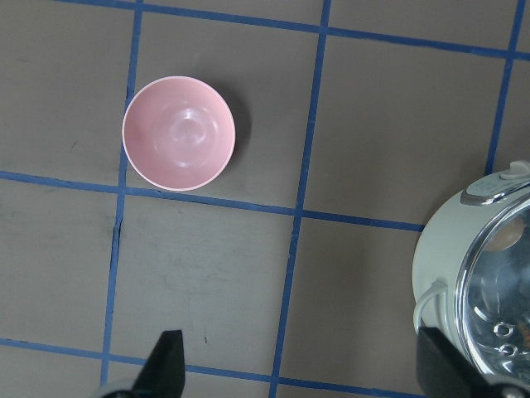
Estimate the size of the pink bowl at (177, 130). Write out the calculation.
Real size ≈ 13.5 cm
Opposite edges: (178, 76), (178, 190)
Size in the image = 190 − 76 = 114 px
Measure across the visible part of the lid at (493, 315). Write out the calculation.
Real size ≈ 16.9 cm
Opposite edges: (493, 219), (493, 374)
Size in the image = 374 − 219 = 155 px
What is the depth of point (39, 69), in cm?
50.6
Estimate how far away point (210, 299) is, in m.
0.53
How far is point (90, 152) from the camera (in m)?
0.52
